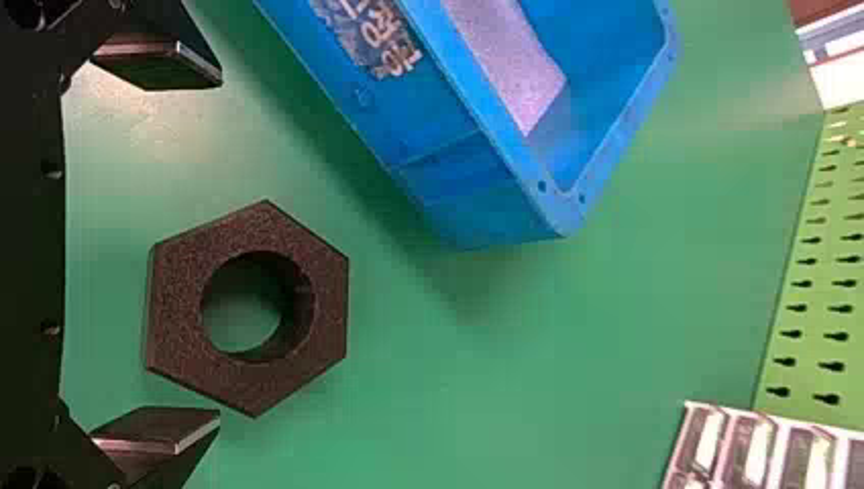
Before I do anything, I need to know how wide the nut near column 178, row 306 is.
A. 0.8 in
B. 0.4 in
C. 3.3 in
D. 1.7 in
C.
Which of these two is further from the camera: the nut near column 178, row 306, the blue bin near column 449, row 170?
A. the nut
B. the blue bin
B.
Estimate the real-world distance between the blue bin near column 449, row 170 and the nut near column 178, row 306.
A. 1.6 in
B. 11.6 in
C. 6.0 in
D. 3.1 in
C.
